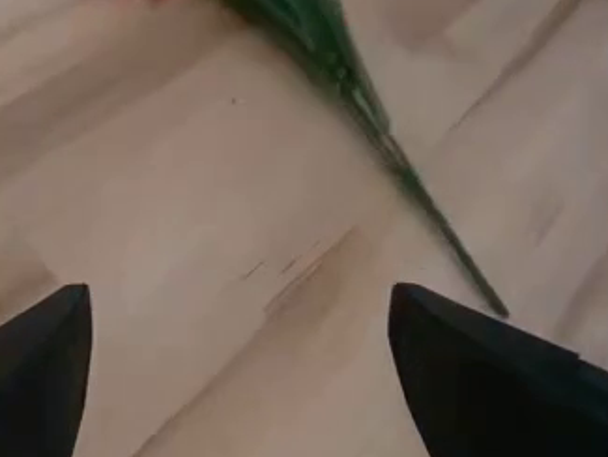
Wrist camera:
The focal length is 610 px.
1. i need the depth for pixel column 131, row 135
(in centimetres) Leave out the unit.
24.9
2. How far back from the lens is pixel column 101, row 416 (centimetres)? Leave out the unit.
22.2
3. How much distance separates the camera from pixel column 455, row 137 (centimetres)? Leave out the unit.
37.7
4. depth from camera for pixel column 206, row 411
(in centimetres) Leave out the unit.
25.0
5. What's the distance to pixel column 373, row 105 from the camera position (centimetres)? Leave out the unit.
33.3
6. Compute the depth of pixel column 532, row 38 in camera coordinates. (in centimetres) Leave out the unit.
44.5
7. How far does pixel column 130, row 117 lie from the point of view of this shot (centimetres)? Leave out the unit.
25.1
